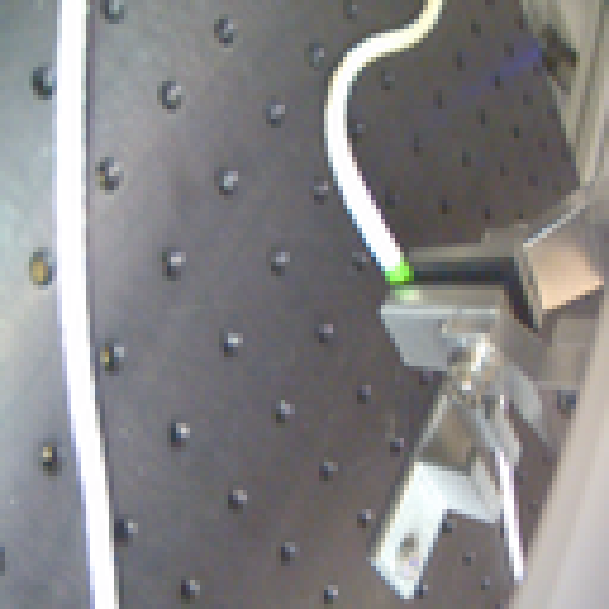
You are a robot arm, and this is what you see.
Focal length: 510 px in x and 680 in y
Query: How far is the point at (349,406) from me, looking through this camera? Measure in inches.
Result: The point at (349,406) sits about 6.7 in away.
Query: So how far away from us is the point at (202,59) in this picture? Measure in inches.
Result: Maybe 5.3 in.
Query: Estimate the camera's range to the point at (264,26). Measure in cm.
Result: Looks like 14.8 cm.
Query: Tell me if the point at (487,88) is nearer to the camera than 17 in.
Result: yes
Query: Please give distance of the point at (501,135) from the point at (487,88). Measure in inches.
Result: Best guess: 0.8 in.
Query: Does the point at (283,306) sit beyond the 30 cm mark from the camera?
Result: no
